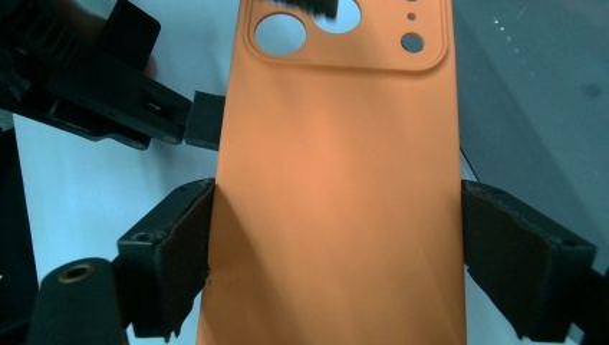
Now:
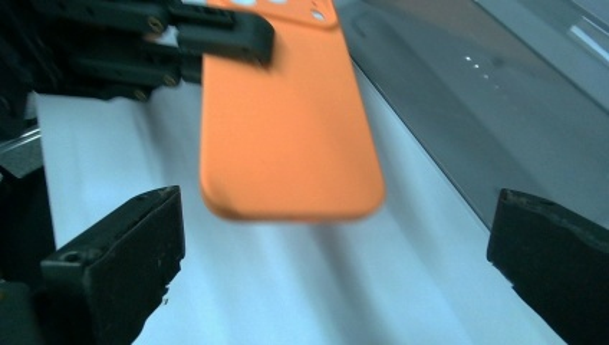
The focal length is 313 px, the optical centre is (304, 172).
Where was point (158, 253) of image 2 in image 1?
on the gripper
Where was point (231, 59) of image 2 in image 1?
moved
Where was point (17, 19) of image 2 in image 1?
moved
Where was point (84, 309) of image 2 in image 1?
on the gripper
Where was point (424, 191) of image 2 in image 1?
hidden
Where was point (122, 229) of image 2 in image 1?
on the gripper
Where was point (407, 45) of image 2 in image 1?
[478, 45]
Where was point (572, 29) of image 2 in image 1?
out of view
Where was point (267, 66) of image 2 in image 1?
moved
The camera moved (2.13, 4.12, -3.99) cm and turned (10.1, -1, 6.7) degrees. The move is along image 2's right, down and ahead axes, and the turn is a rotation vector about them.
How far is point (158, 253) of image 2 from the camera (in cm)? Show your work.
In image 1: it moves with the camera, so can't triangulate
Depth by eye ≈ 7.3 cm
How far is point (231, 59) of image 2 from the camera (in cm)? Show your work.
In image 1: it moved, so can't triangulate
Depth by eye ≈ 13.3 cm
